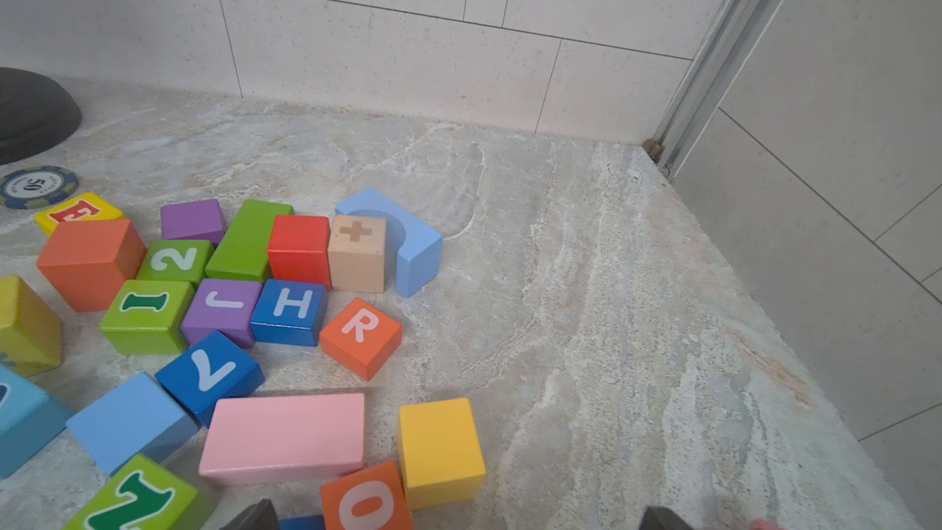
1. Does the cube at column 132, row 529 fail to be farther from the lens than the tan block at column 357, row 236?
yes
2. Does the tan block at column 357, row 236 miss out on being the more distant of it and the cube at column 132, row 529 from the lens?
no
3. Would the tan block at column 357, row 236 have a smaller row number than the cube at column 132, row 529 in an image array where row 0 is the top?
yes
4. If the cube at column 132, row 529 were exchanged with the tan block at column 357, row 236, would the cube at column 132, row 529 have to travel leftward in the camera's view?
no
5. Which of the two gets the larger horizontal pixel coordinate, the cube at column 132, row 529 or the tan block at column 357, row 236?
the tan block
